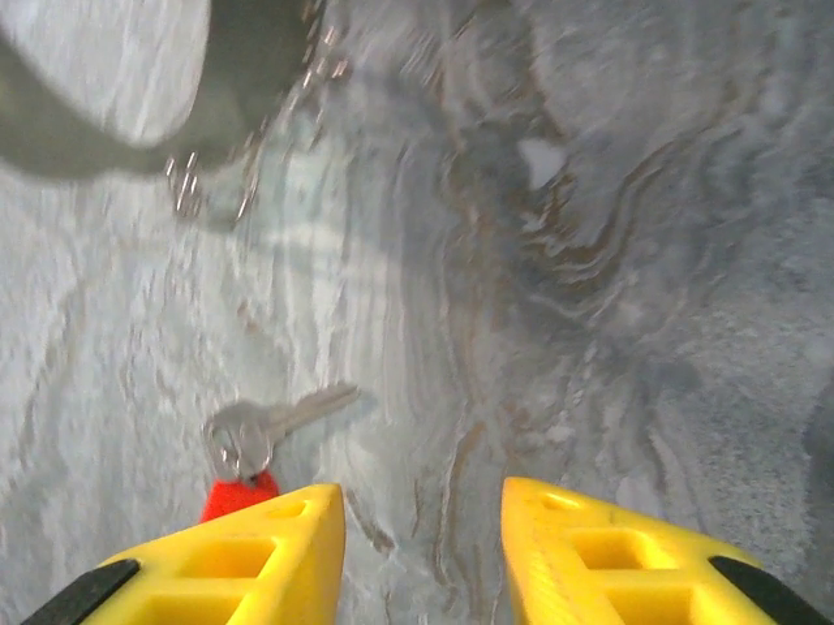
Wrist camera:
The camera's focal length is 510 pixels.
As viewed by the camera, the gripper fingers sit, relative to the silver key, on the right.
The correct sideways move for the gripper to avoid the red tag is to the right.
